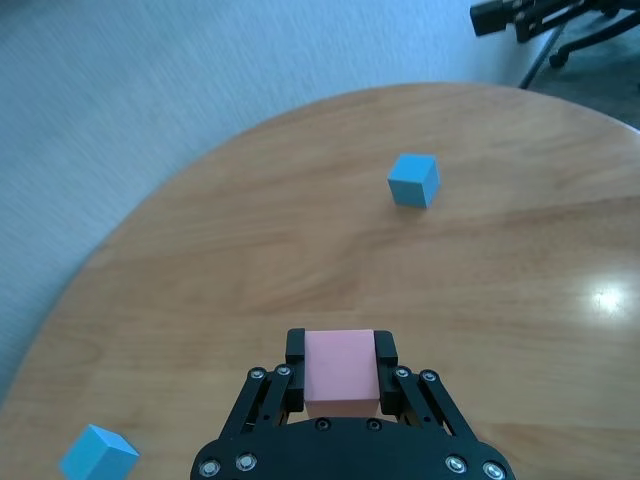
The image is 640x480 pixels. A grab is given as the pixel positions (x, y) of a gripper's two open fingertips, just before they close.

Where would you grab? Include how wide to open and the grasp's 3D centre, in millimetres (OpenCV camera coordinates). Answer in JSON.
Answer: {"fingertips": [[379, 201], [453, 173]], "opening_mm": 66, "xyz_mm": [85, -48, 332]}

